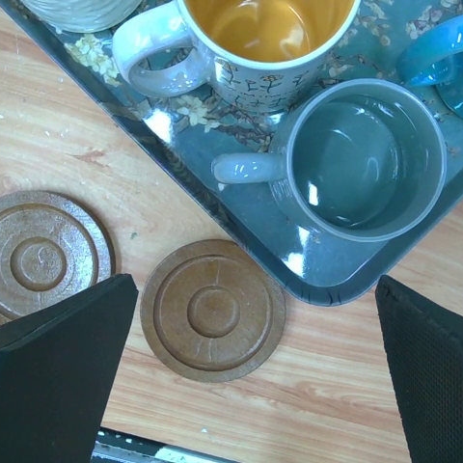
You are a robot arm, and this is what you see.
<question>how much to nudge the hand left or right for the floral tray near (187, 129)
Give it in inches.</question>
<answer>left 2.1 inches</answer>
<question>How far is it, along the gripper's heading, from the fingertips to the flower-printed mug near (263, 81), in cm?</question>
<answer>roughly 11.0 centimeters</answer>
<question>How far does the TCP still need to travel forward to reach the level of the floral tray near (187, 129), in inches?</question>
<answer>roughly 6.7 inches</answer>
